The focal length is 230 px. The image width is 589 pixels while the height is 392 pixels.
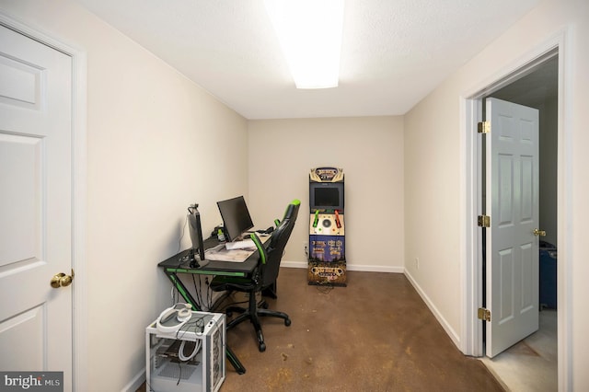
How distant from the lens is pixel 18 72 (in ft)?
3.24

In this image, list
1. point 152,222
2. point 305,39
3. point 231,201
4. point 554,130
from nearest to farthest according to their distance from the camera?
point 305,39, point 152,222, point 231,201, point 554,130

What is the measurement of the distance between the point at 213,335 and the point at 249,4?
6.50 feet

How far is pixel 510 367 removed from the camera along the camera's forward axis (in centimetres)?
171

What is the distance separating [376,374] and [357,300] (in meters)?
1.08

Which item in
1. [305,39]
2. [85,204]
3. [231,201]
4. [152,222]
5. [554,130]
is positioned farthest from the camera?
[554,130]

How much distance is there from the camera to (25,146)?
1005 millimetres

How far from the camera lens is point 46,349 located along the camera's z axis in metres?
1.09

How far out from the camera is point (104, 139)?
4.41 feet

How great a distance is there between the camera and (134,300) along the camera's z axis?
1.56 metres

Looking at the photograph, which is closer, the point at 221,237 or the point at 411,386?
the point at 411,386

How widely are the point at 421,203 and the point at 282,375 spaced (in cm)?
237

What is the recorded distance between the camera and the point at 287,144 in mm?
3715

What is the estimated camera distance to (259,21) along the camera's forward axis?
53.4 inches

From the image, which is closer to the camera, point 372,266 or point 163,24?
point 163,24

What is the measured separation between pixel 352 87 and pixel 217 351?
8.60ft

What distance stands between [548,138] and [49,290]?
16.2 ft

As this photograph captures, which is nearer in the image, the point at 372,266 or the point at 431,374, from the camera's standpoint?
the point at 431,374

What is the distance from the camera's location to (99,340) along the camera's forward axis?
1322 millimetres

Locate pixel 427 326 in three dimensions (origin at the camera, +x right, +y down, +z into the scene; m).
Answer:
(1.32, 1.29, 2.23)

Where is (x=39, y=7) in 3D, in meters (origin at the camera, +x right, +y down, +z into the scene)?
(-1.18, -0.87, 1.04)

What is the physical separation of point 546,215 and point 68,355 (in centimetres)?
475

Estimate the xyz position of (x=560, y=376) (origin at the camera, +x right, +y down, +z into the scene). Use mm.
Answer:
(1273, 864, 1078)
